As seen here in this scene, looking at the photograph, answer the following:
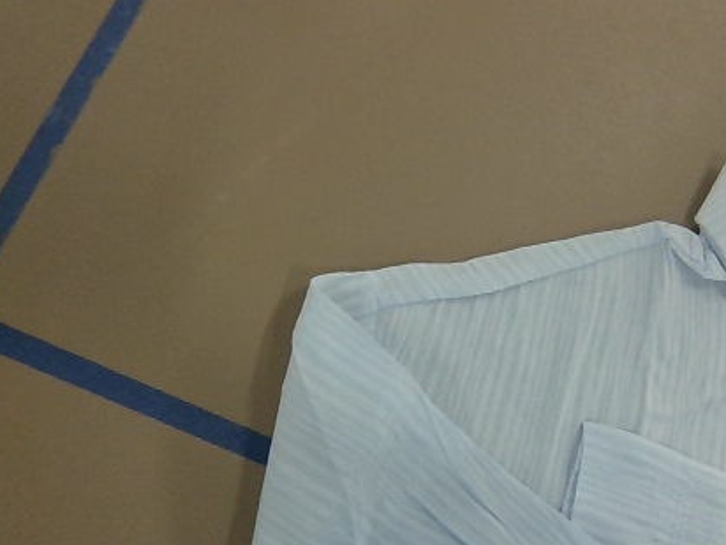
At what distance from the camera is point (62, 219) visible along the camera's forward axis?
0.977 feet

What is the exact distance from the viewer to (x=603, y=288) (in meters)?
0.347

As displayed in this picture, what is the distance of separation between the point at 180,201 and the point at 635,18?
23.3cm

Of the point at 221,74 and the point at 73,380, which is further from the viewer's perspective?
the point at 221,74

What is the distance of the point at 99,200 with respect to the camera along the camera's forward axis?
303mm

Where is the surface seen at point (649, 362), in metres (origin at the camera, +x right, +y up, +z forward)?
(0.121, -0.038, 0.342)

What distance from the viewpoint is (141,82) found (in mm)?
321

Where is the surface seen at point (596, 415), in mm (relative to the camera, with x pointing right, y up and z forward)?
(95, -58, 328)

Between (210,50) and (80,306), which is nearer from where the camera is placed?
(80,306)

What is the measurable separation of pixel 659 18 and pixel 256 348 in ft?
0.831

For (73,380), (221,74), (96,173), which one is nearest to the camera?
(73,380)

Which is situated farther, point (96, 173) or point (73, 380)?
point (96, 173)

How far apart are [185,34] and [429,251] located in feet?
0.422

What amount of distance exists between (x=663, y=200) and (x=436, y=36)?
0.125 m

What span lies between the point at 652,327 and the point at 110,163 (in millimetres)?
230

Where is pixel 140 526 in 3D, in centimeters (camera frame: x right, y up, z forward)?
(-7.6, -8.6, 27.5)

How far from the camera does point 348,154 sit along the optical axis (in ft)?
1.097

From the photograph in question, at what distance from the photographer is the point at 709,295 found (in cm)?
36.0

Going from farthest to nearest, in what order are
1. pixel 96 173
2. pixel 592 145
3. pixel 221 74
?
1. pixel 592 145
2. pixel 221 74
3. pixel 96 173

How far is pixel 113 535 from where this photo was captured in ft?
0.892

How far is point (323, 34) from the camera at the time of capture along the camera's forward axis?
34.7cm

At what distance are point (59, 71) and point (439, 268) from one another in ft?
0.533

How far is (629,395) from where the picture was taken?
1.097 ft
